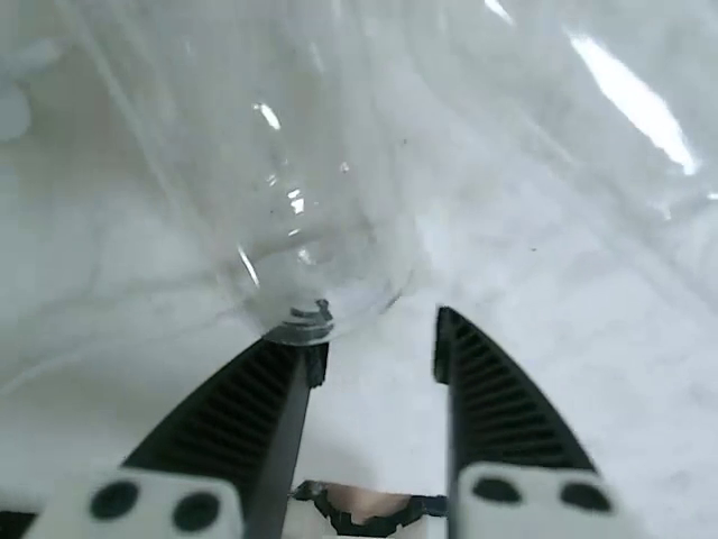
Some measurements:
How far does the camera sit from the spot at pixel (25,513)?
(a) 0.106m (b) 0.074m (c) 0.151m (d) 0.217m
d
How far does the camera sit from the spot at pixel (112,494)?
(a) 0.123m (b) 0.353m (c) 0.208m (d) 0.072m
d
How far does the camera sit from the spot at pixel (546,27)?
(a) 0.021m (b) 0.035m (c) 0.102m (d) 0.060m
c
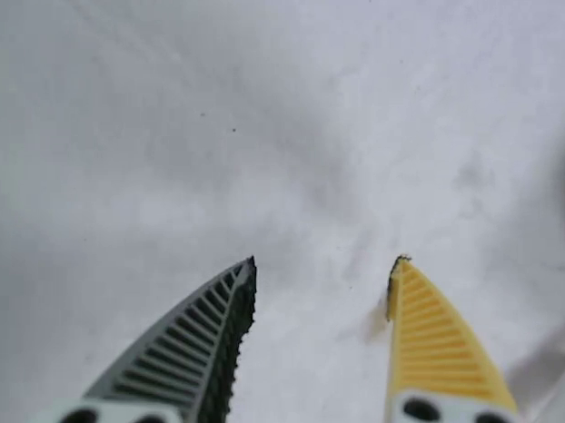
How far does the camera sit from the spot at pixel (104,188)?
(a) 0.048m (b) 0.084m (c) 0.145m
c
How far does the camera sit from the spot at pixel (351,37)?
(a) 0.206m (b) 0.145m (c) 0.293m
b
How far does the camera sit from the spot at pixel (182,277)?
(a) 0.152m (b) 0.403m (c) 0.093m (d) 0.247m
a
